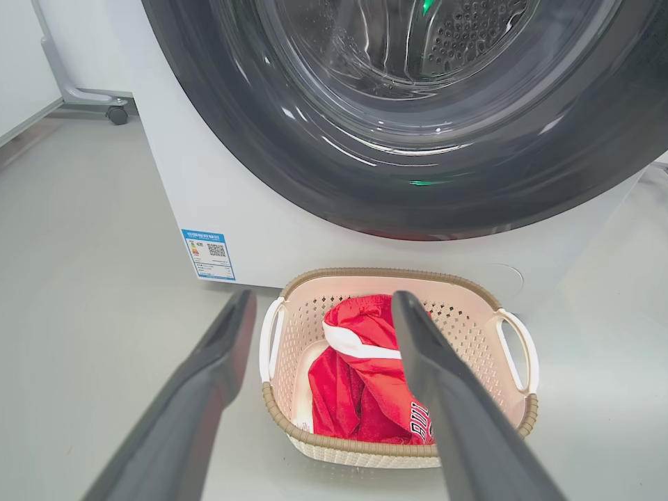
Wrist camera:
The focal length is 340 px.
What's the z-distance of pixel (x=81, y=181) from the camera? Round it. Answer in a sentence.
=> Its depth is about 80 centimeters.
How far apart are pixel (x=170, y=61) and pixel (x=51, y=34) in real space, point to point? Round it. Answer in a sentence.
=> I'd say 81 centimeters.
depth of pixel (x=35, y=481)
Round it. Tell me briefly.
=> Looks like 38 centimeters.
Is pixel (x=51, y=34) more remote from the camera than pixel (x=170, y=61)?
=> Yes
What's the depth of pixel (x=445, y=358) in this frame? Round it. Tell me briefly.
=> Around 8 centimeters.
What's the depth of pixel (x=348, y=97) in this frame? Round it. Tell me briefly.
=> Roughly 37 centimeters.
